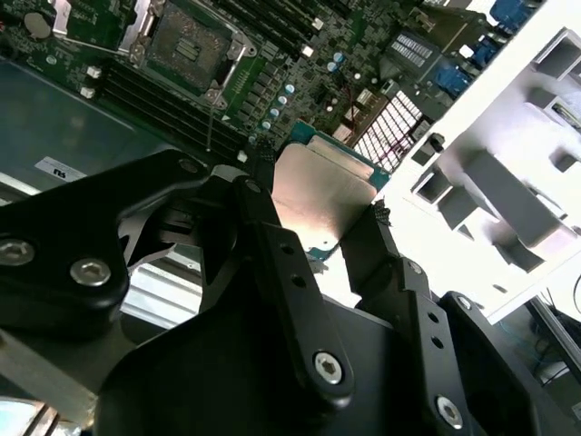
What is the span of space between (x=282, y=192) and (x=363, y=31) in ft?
0.739

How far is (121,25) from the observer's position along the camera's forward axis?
0.987 feet

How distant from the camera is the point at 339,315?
84mm

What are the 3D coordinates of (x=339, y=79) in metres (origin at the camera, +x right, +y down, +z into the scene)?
(0.045, -0.123, 0.322)

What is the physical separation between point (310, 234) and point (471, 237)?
309mm

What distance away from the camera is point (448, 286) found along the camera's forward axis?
0.496 metres

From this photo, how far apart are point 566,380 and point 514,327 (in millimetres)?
630

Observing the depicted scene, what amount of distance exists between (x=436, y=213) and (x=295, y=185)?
1.076ft

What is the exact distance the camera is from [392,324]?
9.7cm

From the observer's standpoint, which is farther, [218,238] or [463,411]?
[218,238]

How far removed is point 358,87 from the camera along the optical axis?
1.063 feet

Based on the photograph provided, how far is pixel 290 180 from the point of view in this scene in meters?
0.144

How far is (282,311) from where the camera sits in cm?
6.9

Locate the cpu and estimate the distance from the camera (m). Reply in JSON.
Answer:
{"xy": [318, 186], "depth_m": 0.144}

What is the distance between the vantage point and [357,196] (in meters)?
0.144

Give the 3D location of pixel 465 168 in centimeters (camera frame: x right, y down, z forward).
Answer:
(19.1, -5.2, 38.9)

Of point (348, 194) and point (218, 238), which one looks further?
point (348, 194)

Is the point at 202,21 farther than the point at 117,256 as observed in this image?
Yes
